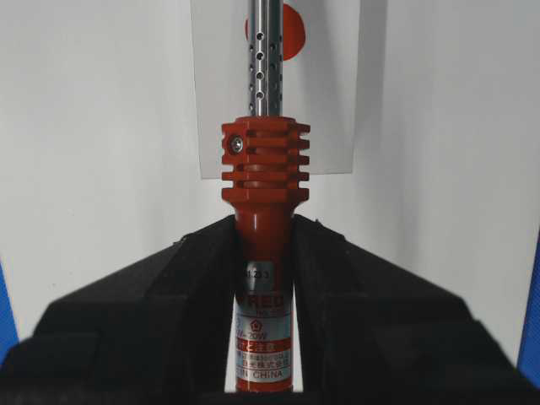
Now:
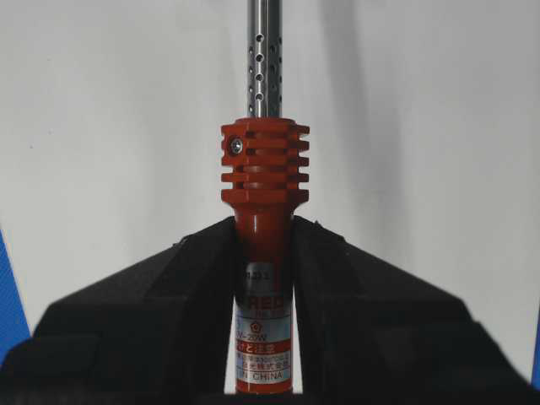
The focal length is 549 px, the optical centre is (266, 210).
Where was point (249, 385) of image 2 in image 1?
moved
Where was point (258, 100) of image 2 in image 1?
moved
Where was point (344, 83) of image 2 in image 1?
hidden
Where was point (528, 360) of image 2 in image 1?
out of view
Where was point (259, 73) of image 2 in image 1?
moved
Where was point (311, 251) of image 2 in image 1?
on the gripper
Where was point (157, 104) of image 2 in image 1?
hidden
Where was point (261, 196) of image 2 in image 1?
moved
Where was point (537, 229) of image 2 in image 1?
hidden
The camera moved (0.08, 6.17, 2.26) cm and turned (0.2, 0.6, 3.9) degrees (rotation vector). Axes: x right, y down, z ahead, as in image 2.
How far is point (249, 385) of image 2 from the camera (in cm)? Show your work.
In image 1: it moved, so can't triangulate
Estimated depth ≈ 14.8 cm
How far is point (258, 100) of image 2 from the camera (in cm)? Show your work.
In image 1: it moved, so can't triangulate
Estimated depth ≈ 15.1 cm
